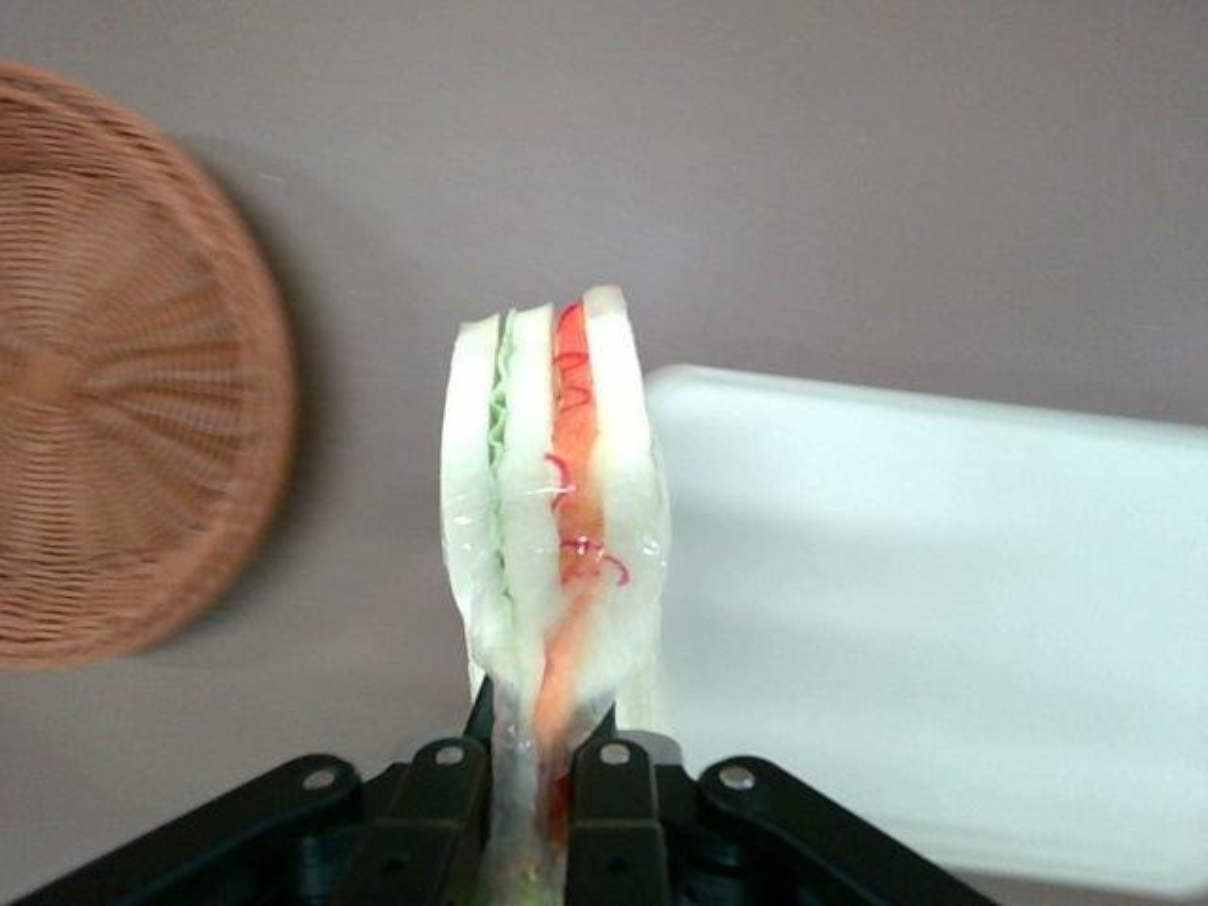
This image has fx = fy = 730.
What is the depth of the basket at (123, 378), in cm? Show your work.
Physical size ≈ 25.3 cm
Edges: (149, 125), (149, 646)
Apparent size = 646 - 125 = 521 px
Depth = focal length × physical size / apparent size = 730 × 25.3 / 521 = 35.4 cm
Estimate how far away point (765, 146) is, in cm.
38.4
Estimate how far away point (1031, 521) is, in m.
0.404
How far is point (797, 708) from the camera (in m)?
0.422
